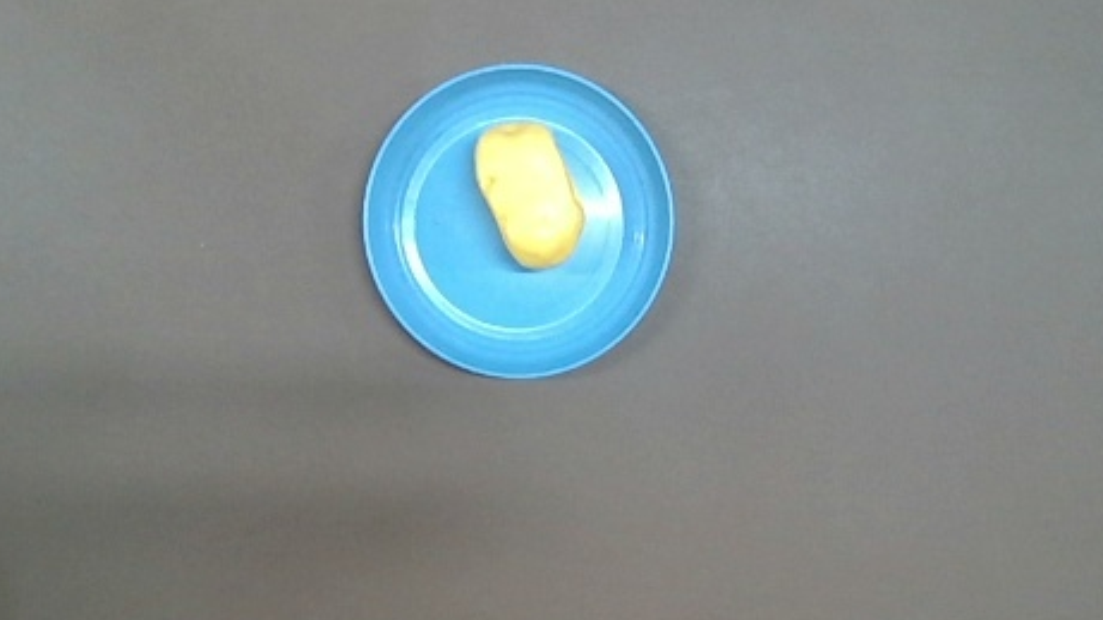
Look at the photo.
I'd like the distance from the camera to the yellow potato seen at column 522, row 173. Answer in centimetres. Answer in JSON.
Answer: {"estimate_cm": 57.7}
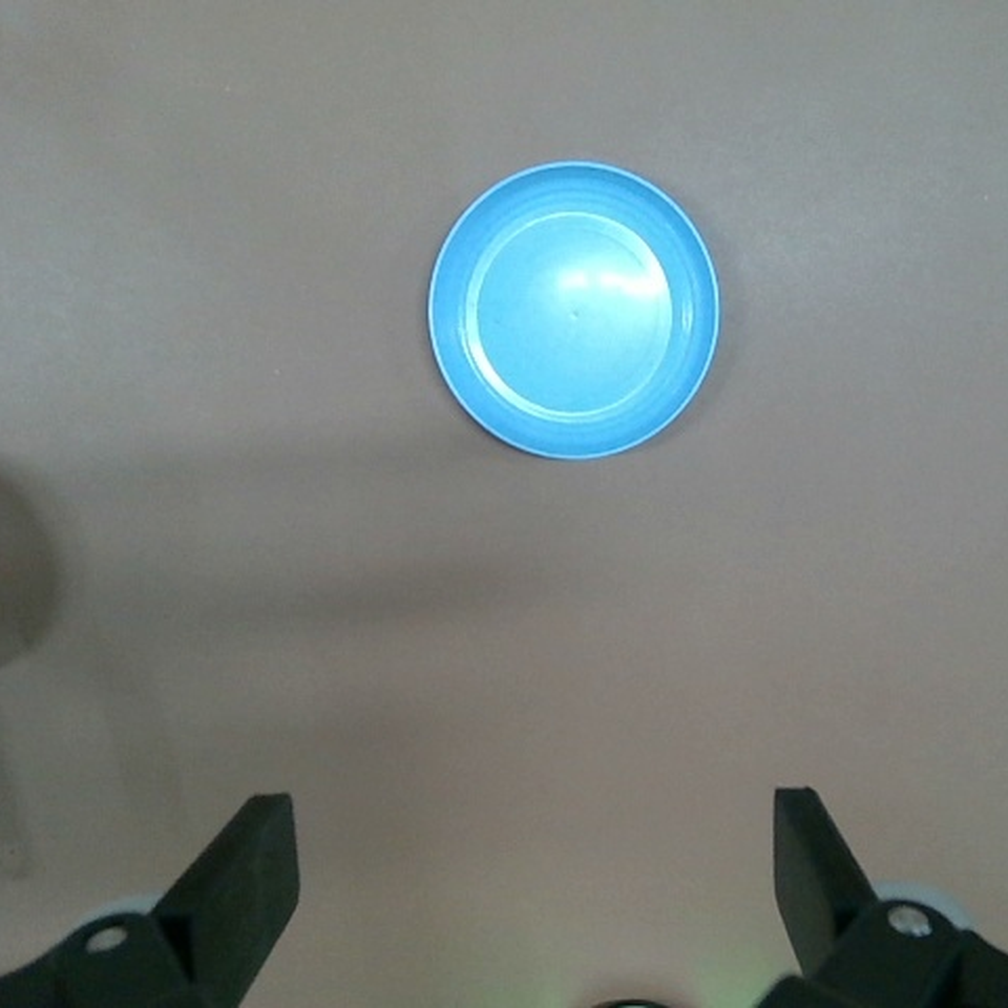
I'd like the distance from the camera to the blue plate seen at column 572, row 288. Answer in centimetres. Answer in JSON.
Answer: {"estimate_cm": 56.4}
